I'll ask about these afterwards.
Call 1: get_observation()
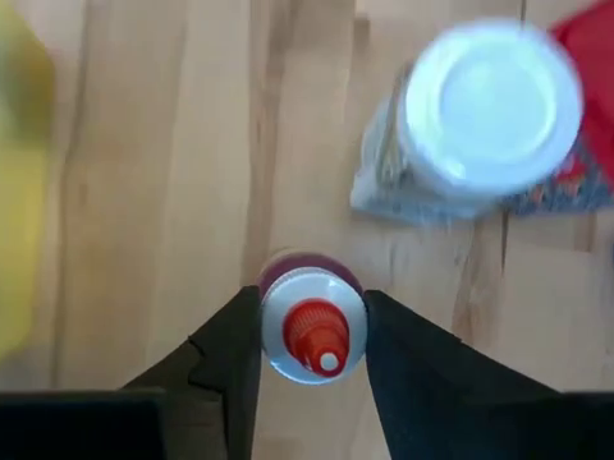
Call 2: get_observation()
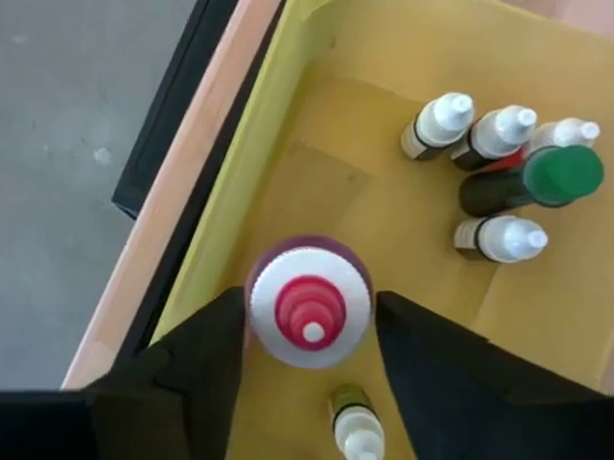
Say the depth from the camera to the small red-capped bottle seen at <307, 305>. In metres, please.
0.089 m
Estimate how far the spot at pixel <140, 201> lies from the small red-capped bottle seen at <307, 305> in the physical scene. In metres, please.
0.482 m
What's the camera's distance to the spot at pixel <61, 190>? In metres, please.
0.997 m
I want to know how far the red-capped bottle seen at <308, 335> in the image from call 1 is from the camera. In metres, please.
0.090 m
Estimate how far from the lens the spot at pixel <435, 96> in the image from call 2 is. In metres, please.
0.195 m
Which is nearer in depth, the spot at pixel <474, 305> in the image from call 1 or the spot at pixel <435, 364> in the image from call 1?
The spot at pixel <435, 364> in the image from call 1
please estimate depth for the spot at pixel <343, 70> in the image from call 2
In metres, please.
0.191 m
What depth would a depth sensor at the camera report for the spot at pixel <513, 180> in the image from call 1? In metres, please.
0.109 m
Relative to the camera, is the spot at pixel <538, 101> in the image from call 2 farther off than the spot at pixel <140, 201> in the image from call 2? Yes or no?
No
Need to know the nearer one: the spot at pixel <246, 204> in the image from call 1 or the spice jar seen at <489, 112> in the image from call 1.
The spice jar seen at <489, 112> in the image from call 1
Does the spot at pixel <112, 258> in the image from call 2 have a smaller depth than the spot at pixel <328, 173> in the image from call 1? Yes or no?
No
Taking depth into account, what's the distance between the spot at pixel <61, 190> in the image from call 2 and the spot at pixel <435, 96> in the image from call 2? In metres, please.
1.051 m
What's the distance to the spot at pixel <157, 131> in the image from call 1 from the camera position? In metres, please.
0.214 m
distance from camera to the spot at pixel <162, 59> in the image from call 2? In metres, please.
1.020 m
